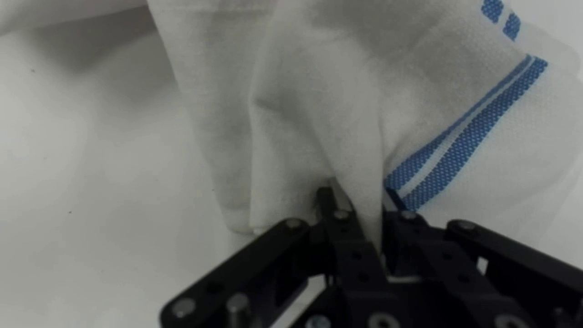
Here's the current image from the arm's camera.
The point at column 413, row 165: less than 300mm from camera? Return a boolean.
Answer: true
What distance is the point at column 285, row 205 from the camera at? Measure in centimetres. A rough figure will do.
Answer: Looks like 16cm.
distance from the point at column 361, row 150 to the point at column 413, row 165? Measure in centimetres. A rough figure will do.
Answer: Roughly 4cm.
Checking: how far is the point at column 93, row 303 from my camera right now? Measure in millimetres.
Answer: It's roughly 253mm from the lens.
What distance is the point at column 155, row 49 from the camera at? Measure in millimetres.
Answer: I'd say 210mm.
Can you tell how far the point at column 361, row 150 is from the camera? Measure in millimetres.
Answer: Roughly 148mm.
